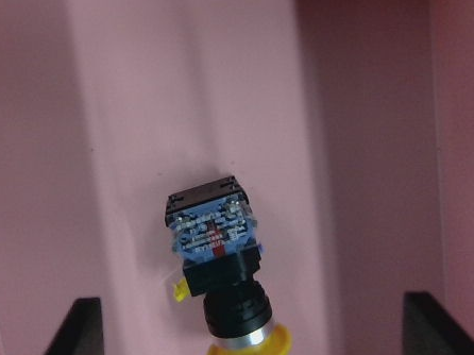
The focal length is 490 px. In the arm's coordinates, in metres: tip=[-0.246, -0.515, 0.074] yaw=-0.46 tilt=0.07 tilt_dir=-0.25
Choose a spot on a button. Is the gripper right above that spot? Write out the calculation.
Button: pixel (221, 281)
Going straight down, the gripper lands at: (235, 258)
Offset right in the picture ≈ -0.006 m
Offset up in the picture ≈ -0.010 m
Picture right, in the arm's axes = (cos(yaw), sin(yaw)) = (cos(-0.46), sin(-0.46)) = (0.896, -0.444)
Picture up, in the arm's axes = (-sin(yaw), cos(yaw)) = (0.444, 0.896)
Move = offset right · picture right + offset up · picture up = -0.006 · (0.896, -0.444) + (-0.010) · (0.444, 0.896) = (-0.010, -0.006) m
New position = tip + move = (-0.246, -0.515) + (-0.010, -0.006) = (-0.256, -0.521) m
Distance to move = √((-0.010)² + (-0.006)²) = 0.012 m
Lined up (within 0.02 m)? 0.012 < 0.02, so yes
